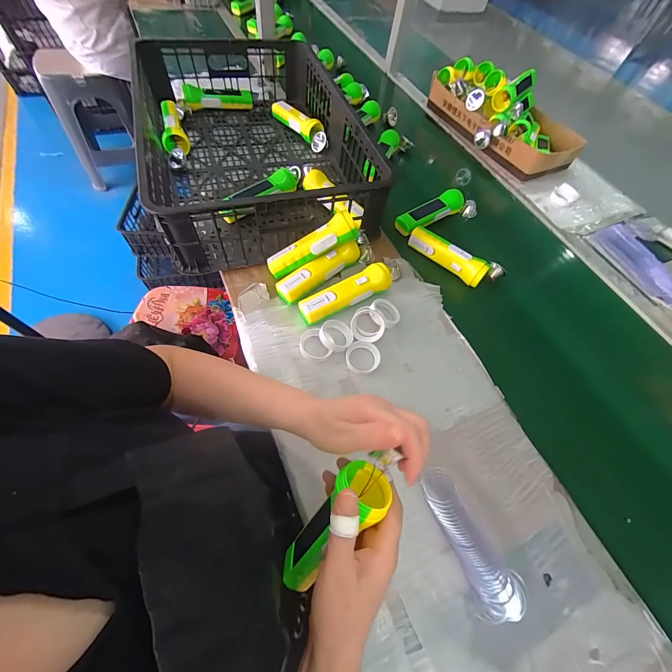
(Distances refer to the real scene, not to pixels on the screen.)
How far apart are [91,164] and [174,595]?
1422 mm

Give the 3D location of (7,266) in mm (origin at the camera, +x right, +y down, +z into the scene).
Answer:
(-1296, -273, 1189)

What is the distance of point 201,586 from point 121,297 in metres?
1.594

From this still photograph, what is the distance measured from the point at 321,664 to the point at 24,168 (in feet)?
5.821

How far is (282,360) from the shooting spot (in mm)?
449

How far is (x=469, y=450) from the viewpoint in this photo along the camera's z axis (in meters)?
0.416

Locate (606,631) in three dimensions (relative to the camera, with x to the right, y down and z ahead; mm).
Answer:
(299, 326, 332)

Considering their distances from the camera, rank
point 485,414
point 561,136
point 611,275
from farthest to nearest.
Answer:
1. point 561,136
2. point 611,275
3. point 485,414

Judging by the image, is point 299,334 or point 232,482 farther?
point 299,334

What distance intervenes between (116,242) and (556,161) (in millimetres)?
1614

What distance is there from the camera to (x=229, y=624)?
0.199m

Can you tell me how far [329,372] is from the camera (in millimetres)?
452

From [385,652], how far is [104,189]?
161.5 centimetres

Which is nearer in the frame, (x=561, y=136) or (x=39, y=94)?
(x=561, y=136)

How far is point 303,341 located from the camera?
47.0 cm

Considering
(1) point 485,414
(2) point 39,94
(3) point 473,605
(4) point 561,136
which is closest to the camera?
(3) point 473,605

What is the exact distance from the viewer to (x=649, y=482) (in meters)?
0.438

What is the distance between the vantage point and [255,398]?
324 mm

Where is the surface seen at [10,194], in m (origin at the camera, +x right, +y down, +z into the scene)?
(-1.236, -0.538, 1.143)

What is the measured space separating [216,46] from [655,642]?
1.106 meters

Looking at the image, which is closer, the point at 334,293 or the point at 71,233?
the point at 334,293

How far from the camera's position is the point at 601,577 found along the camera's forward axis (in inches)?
14.08

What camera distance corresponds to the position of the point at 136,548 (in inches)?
6.78
